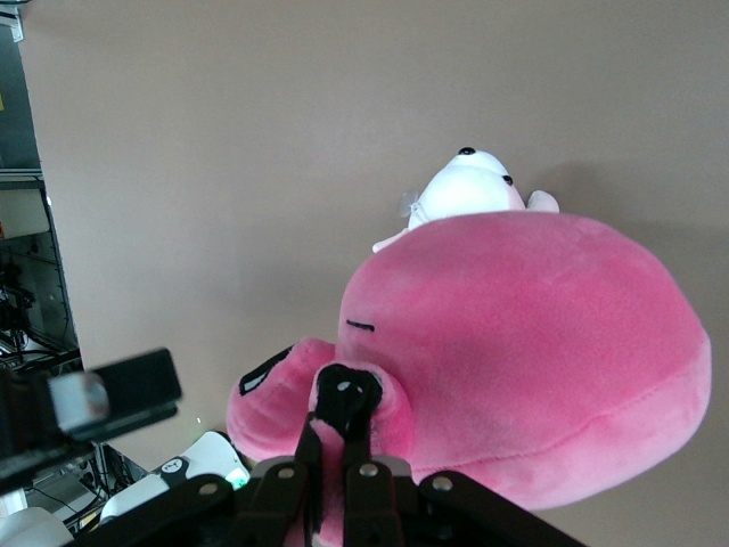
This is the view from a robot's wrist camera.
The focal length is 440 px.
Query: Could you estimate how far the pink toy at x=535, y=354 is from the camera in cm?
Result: 18 cm.
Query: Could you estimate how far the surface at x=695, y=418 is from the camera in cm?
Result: 18 cm.
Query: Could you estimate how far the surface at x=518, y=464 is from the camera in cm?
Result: 17 cm.
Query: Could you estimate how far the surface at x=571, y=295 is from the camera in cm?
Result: 19 cm.
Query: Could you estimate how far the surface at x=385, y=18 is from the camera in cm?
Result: 54 cm.
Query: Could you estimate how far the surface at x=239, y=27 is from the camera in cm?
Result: 68 cm.
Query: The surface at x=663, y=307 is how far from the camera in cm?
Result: 19 cm.
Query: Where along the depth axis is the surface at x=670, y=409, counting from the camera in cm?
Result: 18 cm.
